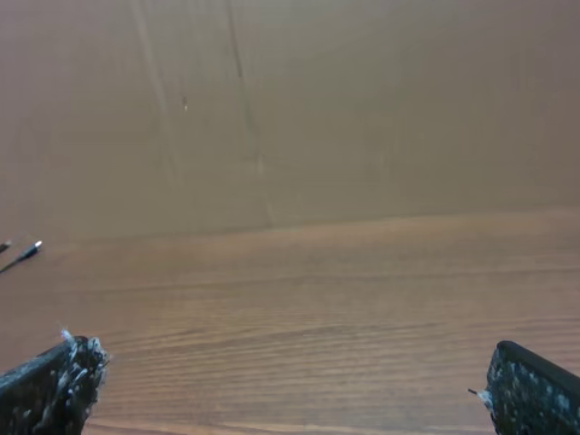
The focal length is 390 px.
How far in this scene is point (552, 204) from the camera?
0.590 m

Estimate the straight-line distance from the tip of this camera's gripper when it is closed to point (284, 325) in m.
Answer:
0.363

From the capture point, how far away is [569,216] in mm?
552

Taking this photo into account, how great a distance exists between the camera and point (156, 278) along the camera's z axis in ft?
1.947

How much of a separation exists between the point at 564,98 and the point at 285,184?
0.420 metres

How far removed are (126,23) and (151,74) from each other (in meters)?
0.077

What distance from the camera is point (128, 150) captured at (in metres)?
0.670

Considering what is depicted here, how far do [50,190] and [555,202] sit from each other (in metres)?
0.862

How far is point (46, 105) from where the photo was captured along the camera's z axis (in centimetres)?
66.0

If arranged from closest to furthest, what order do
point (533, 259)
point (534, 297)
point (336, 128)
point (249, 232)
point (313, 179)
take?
point (534, 297) < point (533, 259) < point (336, 128) < point (313, 179) < point (249, 232)

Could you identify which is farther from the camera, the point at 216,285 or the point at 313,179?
the point at 313,179

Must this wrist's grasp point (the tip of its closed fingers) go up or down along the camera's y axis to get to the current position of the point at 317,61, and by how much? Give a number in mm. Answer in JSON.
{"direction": "up", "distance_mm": 260}

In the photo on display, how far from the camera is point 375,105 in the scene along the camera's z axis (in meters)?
0.574

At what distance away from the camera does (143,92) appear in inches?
24.56

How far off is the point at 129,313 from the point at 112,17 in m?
0.431

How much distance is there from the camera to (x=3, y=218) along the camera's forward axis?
775 millimetres

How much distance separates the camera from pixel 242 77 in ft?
1.935

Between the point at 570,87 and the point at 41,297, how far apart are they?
819 mm

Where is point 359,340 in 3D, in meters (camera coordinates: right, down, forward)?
(0.073, 0.128, 0.407)

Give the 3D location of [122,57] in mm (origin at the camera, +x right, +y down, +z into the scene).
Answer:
(-257, -247, 606)

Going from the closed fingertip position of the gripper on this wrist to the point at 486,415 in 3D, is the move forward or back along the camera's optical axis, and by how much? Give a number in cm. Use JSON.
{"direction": "forward", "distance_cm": 21.2}

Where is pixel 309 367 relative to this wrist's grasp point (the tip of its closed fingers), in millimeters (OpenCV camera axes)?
(18, 113, 289)

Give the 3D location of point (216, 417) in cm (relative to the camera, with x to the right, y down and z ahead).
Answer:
(-6.5, 17.9, 35.1)

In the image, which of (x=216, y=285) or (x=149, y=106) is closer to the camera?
(x=216, y=285)

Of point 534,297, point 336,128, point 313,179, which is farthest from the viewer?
point 313,179

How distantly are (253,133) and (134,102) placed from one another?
7.81 inches
